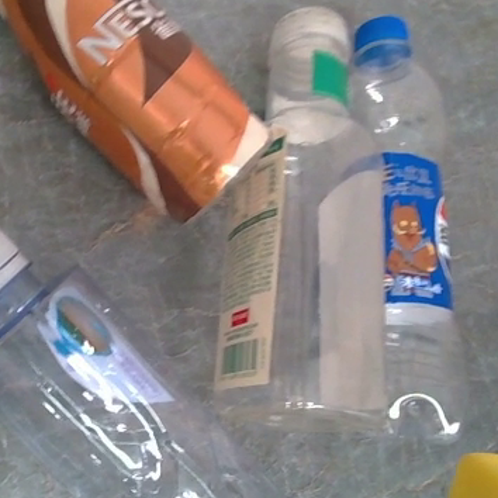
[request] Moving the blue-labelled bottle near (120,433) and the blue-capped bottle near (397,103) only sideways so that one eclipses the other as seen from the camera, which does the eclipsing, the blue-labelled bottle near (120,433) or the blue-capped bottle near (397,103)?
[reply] The blue-labelled bottle
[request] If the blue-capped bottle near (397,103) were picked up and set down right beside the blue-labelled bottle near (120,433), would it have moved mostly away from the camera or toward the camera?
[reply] Toward the camera
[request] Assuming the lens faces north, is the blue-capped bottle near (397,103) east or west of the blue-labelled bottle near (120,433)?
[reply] East
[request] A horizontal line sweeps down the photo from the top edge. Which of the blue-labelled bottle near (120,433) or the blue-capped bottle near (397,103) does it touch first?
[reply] The blue-capped bottle
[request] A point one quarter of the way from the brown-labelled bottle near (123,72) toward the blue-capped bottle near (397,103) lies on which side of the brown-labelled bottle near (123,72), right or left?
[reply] Right
